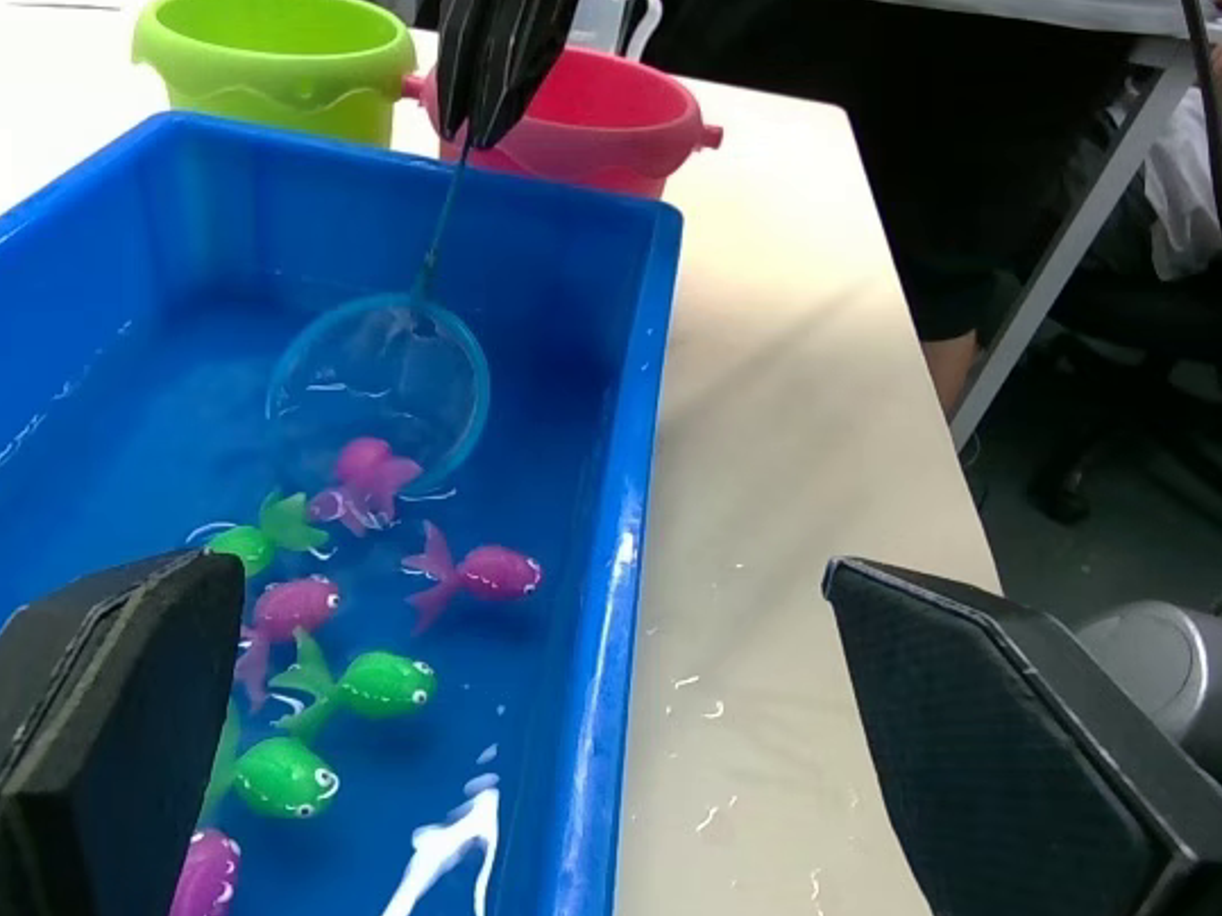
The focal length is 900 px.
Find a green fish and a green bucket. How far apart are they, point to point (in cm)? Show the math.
Green fish: at (386, 685), depth ≈ 21.3 cm
Green bucket: at (316, 62), depth ≈ 33.6 cm
Offset in the image plane ≈ 21.8 cm
Depth offset = 33.6 − 21.3 = 12.3 cm
Distance = √(offset in the image plane² + depth offset²) = √(21.8² + 12.3²) = 25.0 cm
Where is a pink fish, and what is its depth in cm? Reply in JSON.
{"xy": [490, 572], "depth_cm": 24.6}
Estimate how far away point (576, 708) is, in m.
0.161
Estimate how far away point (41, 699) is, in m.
0.061
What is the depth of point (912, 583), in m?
0.083
